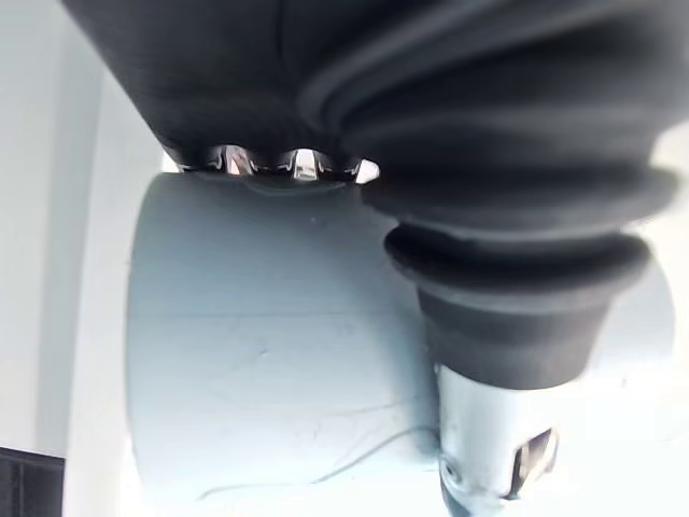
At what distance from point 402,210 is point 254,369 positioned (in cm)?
4.9

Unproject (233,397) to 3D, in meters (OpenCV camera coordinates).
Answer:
(-0.028, 0.030, 0.074)

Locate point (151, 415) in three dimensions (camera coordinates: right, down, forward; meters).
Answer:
(-0.045, 0.032, 0.072)

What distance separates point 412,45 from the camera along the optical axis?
0.048m

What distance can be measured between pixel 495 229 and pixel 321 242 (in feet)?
0.139

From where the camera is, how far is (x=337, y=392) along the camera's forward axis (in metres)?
0.077

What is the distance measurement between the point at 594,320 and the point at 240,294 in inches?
3.00

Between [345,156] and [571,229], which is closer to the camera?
[571,229]

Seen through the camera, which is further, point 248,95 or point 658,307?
point 658,307

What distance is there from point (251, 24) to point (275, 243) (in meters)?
0.045

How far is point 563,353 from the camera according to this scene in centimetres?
6.6

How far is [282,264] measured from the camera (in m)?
0.081

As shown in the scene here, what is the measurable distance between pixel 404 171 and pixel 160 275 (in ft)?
0.197

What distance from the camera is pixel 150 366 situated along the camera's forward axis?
71 millimetres

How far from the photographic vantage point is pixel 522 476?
0.078m

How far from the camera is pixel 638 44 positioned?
4.5 cm

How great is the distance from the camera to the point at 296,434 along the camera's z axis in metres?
0.077

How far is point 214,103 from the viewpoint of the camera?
2.87 inches

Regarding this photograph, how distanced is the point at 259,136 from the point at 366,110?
3.6 cm

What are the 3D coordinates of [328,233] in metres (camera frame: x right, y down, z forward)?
(-0.006, -0.009, 0.082)

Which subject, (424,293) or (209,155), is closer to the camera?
(424,293)
